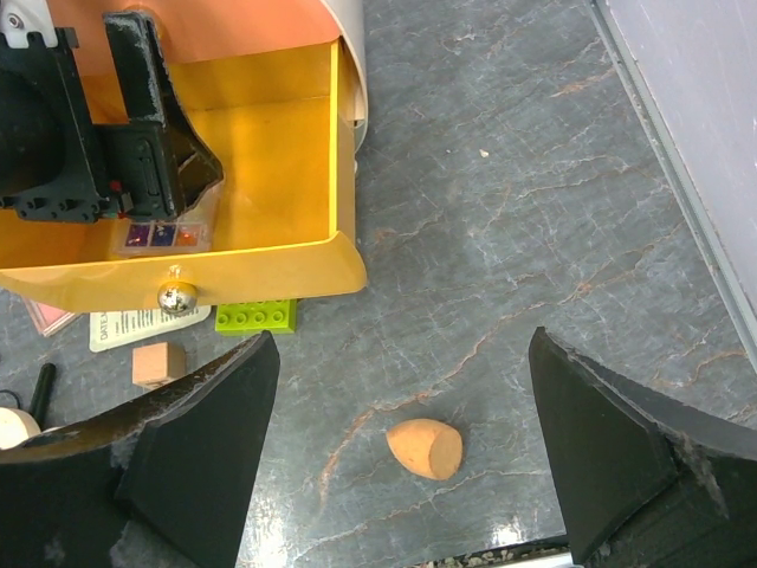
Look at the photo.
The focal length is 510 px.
Question for the scene: gripper goes 510 mm ahead in its facing direction — is the yellow drawer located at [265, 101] still beyond it?
No.
How far does the hand have to reach forward to get level with the wooden block located at [157, 360]? (in mm) Digits only.
130
Can you see if the wooden block located at [157, 360] is left of the fingertips?
Yes.
